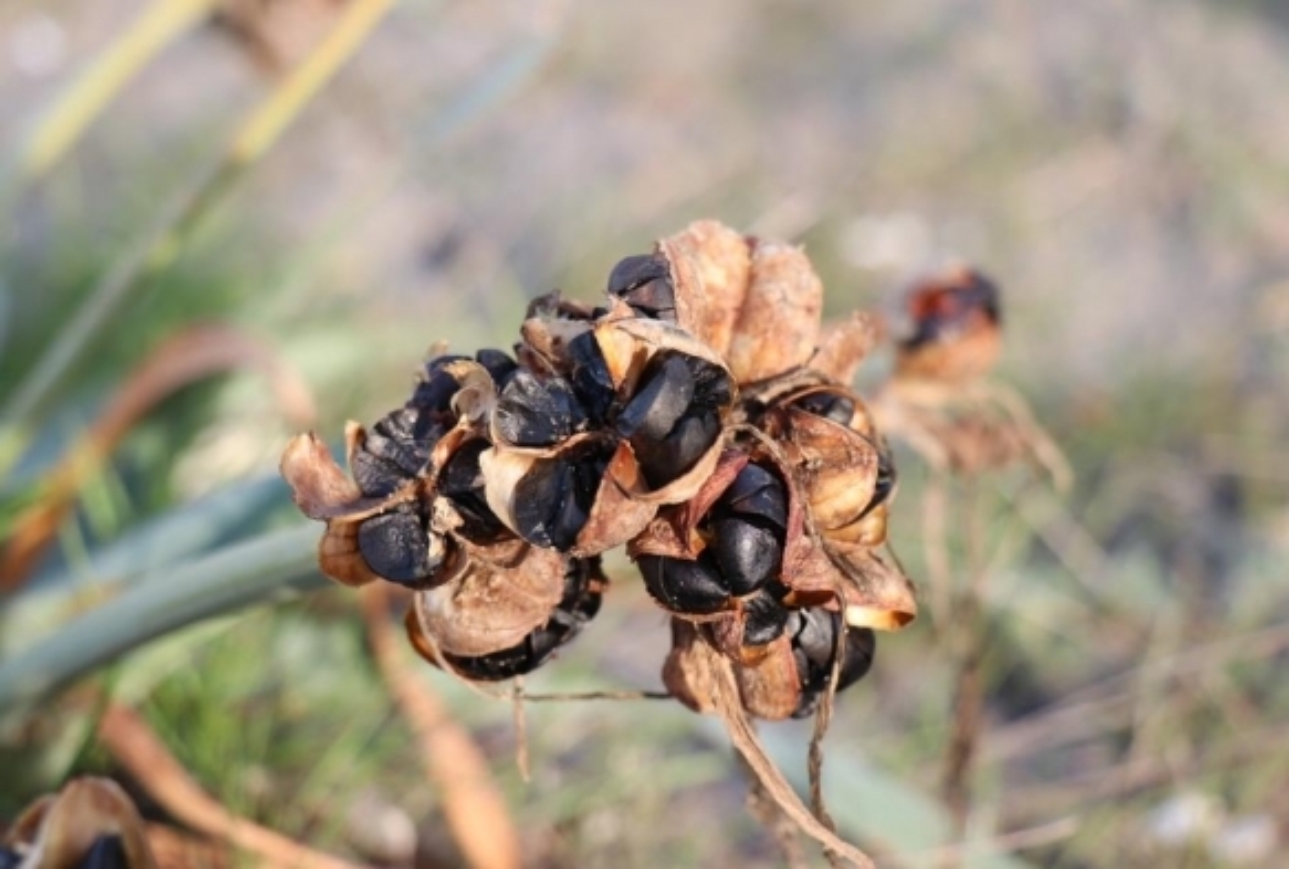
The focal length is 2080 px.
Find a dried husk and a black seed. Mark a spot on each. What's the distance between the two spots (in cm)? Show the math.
Dried husk: at (494, 602), depth ≈ 27.6 cm
Black seed: at (823, 653), depth ≈ 28.0 cm
Difference in the image plane ≈ 4.5 cm
Depth difference = 28.0 − 27.6 = 0.4 cm
Straight-line distance = √(difference in the image plane² + depth difference²) = √(4.5² + 0.4²) = 4.5 cm
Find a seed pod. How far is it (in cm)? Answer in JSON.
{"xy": [536, 640], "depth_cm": 28.5}
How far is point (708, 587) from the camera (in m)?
0.27
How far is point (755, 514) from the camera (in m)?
0.26
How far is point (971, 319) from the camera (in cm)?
38.6
